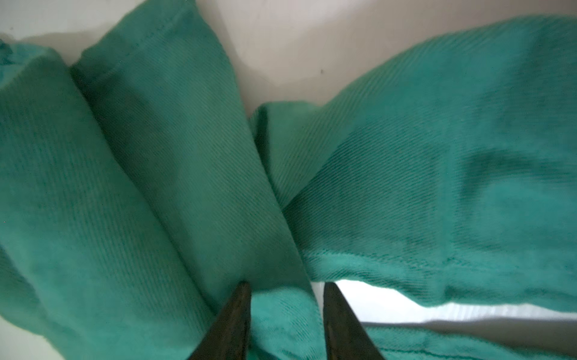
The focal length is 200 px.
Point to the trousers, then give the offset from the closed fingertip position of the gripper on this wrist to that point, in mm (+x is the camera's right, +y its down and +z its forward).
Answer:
(437,171), offset (69, -54, -2)

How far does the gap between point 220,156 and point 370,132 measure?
2.79 inches

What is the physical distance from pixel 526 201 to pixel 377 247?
0.064 metres

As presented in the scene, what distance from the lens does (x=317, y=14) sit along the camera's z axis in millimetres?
95

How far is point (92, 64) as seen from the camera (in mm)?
105

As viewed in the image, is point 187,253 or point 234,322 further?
point 187,253

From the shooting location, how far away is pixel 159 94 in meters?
0.103

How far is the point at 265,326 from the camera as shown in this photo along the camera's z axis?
106 millimetres

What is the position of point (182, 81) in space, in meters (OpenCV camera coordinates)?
(-0.054, -0.046, 0.102)

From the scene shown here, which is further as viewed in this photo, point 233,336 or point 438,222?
point 438,222

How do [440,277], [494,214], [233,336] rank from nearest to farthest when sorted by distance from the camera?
[233,336] < [494,214] < [440,277]

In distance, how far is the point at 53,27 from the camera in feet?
0.380

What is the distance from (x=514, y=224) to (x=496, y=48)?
7.2cm

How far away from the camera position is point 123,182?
89mm

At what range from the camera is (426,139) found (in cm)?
8.9

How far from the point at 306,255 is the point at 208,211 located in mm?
62

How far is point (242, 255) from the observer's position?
3.59 inches

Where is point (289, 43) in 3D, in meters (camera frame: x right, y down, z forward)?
(0.001, -0.063, 0.100)
